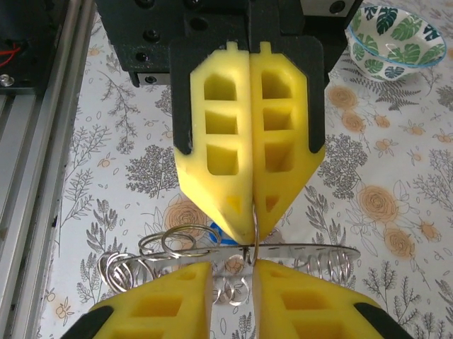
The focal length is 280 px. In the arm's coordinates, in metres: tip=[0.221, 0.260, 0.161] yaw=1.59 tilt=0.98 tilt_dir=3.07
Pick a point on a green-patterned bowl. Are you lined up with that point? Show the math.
Green-patterned bowl: at (393, 44)
Going straight down, the gripper lands at: (208, 307)
Error right in the image: about 0.256 m
Error up in the image: about 0.331 m
Image right, in the arm's axes = (cos(yaw), sin(yaw)) = (cos(1.59), sin(1.59)) = (-0.019, 1.000)
Image up, in the arm's axes = (-sin(yaw), cos(yaw)) = (-1.000, -0.019)
Move = error right * image right + error up * image up = 0.256 * (-0.019, 1.000) + 0.331 * (-1.000, -0.019) = (-0.336, 0.250) m
Goal = tip + move = (0.221, 0.260) + (-0.336, 0.250) = (-0.115, 0.510) m
Length of the move = sqrt((-0.336)^2 + 0.250^2) = 0.419 m
Lined up (within 0.02 m)? 0.419 >= 0.02, so no
